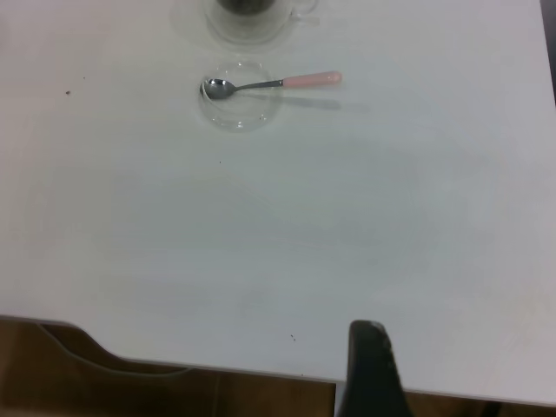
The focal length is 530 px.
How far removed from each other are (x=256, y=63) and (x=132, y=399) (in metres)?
0.858

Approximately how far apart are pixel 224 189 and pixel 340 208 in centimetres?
11.5

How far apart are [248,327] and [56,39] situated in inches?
15.37

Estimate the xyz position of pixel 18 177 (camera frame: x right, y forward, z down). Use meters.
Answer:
(-0.251, 0.525, -0.035)

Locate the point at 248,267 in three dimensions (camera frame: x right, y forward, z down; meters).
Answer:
(-0.023, 0.488, 0.050)

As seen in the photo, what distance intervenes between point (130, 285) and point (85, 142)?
0.533 ft

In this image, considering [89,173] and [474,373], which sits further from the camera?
[89,173]

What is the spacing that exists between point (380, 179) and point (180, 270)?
213mm

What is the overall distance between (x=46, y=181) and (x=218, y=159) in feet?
0.555

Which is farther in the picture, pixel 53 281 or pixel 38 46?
pixel 38 46

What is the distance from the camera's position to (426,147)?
538 millimetres

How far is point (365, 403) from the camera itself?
90mm

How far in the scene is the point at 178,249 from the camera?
0.495 meters

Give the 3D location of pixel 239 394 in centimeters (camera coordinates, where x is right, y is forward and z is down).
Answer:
(-7.4, 115.8, 39.7)

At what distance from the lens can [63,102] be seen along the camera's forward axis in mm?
561

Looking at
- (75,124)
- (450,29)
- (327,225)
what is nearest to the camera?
(327,225)

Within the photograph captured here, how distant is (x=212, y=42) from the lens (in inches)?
23.34

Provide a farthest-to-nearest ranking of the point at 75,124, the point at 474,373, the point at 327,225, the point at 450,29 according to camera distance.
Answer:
the point at 450,29 → the point at 75,124 → the point at 327,225 → the point at 474,373

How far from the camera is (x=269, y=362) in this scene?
0.454 metres

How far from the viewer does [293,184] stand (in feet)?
1.713

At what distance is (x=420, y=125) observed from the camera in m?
0.549

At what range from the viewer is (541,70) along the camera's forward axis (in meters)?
0.576

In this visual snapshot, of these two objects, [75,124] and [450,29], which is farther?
[450,29]
